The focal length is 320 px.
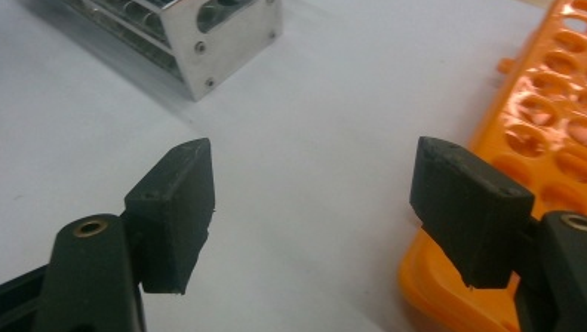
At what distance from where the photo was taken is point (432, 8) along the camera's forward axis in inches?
11.51

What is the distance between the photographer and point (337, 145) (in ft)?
0.69

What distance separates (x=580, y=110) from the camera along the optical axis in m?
0.16

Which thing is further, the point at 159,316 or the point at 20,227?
the point at 20,227

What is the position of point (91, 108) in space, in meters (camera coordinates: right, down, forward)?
(-0.148, -0.042, 0.232)

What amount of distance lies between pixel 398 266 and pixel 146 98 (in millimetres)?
205

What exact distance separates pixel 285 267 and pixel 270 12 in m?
0.19

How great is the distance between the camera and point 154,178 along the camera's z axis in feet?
0.25

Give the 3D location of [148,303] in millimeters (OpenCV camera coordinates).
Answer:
(-72, 69, 161)

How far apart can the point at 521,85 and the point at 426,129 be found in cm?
5.9

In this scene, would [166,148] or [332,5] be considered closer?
[166,148]

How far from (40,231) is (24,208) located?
0.02 meters

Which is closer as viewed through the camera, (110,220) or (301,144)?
(110,220)

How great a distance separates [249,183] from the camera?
19.8 cm

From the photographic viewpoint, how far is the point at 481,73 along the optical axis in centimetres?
24.5

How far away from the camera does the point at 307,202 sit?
190 mm

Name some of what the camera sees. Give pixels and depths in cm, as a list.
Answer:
- metal rack (221,37): 21.9 cm
- orange rack (562,134): 15.4 cm

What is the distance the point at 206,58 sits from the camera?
0.716 ft
